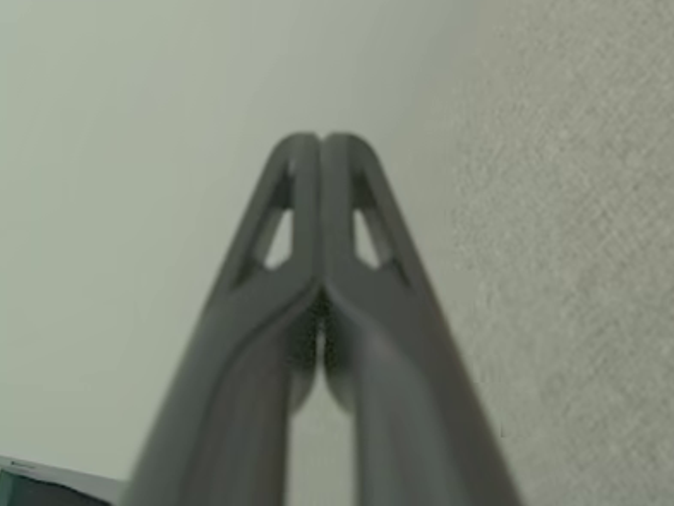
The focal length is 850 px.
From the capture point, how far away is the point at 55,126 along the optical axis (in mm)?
825

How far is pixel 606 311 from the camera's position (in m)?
0.246

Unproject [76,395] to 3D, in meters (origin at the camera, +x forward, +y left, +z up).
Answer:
(1.158, 0.348, -0.185)

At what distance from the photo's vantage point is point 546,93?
1.022ft

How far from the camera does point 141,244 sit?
94.8 centimetres

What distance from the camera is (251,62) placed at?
772mm

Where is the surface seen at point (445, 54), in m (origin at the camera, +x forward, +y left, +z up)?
(0.761, -0.100, 0.185)

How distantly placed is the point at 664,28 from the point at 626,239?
0.067m

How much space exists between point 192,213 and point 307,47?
249 mm

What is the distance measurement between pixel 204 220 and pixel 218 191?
4.7cm

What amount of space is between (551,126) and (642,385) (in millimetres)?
109

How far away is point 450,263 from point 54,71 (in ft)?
1.826

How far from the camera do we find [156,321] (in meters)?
1.047

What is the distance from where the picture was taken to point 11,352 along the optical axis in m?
1.089

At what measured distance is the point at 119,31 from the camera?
29.33 inches

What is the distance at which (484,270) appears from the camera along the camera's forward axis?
0.323m

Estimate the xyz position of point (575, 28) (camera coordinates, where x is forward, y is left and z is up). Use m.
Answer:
(0.305, -0.089, 0.084)
